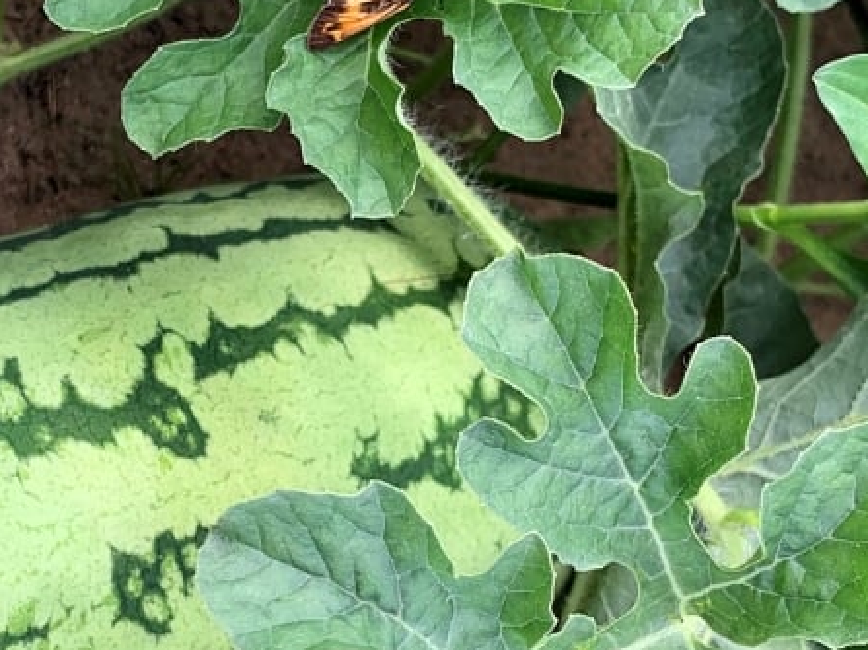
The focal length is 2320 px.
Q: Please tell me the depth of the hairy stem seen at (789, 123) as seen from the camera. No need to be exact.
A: approx. 19 in
